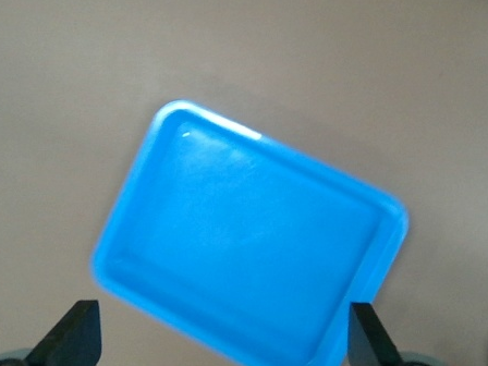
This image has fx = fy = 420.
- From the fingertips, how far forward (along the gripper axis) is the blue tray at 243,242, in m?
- Measured along the approach axis, the fingertips are short of the blue tray at 243,242 by 0.373 meters.
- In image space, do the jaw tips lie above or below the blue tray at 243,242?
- In the photo, the jaw tips are below the blue tray at 243,242.
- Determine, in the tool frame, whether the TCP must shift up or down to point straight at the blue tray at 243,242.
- To aim directly at the blue tray at 243,242, the end effector must shift, in its own frame, down.
